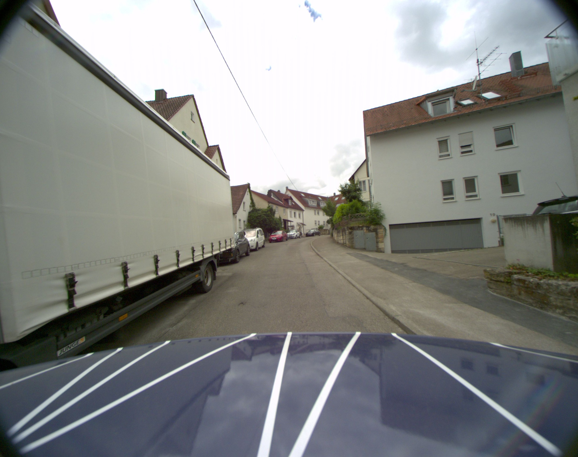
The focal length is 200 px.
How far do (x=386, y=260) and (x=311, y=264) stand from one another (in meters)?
3.37

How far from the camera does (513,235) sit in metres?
3.73

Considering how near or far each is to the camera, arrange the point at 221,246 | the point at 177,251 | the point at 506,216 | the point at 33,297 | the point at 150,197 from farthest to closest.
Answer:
the point at 506,216, the point at 221,246, the point at 177,251, the point at 150,197, the point at 33,297

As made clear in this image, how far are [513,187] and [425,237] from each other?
6.71m

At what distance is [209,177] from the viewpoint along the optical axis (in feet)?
18.3

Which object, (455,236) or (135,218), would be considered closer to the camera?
(135,218)

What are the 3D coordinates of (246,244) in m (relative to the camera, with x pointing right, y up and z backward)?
(-2.59, -0.82, -11.99)

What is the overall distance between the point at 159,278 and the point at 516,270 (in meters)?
6.18

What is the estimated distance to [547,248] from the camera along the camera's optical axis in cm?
327

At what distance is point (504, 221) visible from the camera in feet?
37.9

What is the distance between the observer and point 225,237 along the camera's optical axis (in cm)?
655

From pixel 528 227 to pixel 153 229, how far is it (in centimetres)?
620

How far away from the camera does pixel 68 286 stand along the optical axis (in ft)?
6.00

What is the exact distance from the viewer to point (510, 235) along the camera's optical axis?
12.4 feet

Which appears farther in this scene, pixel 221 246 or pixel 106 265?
pixel 221 246

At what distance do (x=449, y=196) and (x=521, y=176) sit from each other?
135 inches

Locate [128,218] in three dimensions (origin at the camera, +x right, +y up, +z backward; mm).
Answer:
(-2086, 164, -2616)

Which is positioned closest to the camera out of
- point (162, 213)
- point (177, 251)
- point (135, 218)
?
point (135, 218)

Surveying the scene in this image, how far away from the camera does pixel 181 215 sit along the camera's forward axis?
395cm

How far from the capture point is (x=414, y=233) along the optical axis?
13.3 m

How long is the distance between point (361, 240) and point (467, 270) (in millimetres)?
7707

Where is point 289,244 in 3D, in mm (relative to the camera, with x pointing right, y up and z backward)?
(-111, -1439, -20566)

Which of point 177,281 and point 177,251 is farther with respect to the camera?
point 177,281
